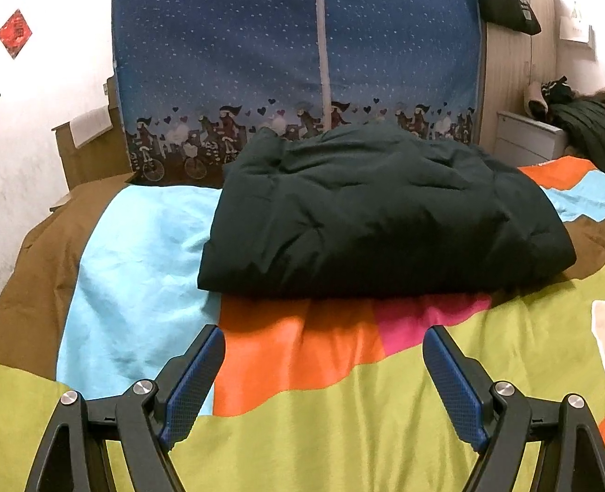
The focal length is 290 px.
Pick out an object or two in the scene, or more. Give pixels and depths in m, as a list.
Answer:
- dark green padded coat [381,212]: 0.292 m
- quilt [143,272]: 0.285 m
- bed [320,449]: 0.183 m

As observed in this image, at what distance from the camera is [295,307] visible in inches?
12.35

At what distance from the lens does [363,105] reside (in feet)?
3.077

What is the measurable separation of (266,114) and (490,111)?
111.2 cm

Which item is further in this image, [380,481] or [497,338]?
[497,338]

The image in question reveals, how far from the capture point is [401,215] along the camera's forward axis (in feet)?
0.949

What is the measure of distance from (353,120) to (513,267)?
828 millimetres

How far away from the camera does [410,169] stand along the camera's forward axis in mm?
323

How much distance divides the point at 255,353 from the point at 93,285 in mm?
186

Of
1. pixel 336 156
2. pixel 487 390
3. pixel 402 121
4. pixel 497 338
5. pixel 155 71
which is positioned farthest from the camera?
pixel 402 121

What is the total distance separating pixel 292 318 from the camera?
0.985 feet

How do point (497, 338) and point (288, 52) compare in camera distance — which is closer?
point (497, 338)

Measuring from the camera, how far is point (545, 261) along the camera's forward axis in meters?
0.288

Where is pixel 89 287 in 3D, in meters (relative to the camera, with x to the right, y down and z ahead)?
(-0.222, 0.041, 0.235)

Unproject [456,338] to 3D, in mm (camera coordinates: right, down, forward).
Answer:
(161, 97, 259)

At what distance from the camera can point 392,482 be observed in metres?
0.154

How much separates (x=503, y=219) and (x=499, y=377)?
0.632ft

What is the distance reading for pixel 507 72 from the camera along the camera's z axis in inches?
38.73
